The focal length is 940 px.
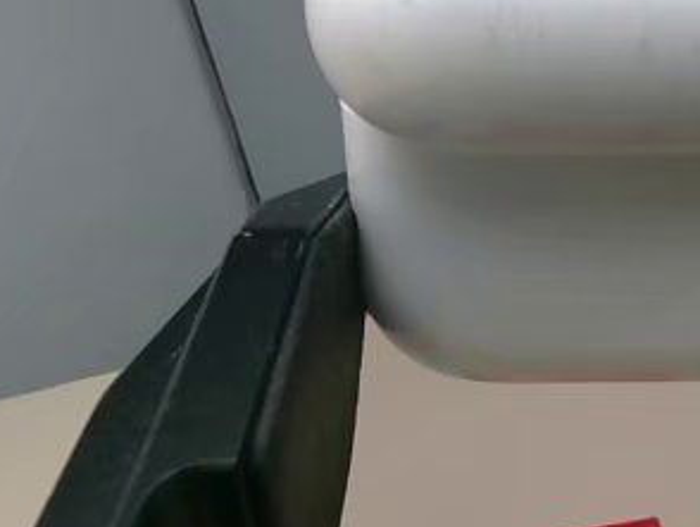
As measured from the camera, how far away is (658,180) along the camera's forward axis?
7.8 cm

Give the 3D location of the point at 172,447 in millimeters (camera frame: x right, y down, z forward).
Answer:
(-11, 12, 65)

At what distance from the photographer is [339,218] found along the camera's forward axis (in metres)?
0.087

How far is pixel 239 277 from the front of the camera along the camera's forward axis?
0.077m

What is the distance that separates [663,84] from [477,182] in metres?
0.020

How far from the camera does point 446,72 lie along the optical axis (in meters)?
0.069

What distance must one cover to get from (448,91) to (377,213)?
0.061 feet

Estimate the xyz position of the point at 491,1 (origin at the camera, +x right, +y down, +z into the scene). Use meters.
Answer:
(0.010, -0.019, 0.066)

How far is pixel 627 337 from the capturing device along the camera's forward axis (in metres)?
0.087

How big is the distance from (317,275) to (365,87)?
0.054 ft

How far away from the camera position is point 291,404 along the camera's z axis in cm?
6.9

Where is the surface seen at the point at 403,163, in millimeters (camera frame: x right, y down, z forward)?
(5, -9, 82)

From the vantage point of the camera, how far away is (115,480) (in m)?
0.065

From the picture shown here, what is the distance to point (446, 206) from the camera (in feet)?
0.272

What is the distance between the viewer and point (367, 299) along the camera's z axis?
3.65 inches

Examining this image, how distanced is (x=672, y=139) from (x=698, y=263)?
0.016 m

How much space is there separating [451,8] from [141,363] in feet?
0.111
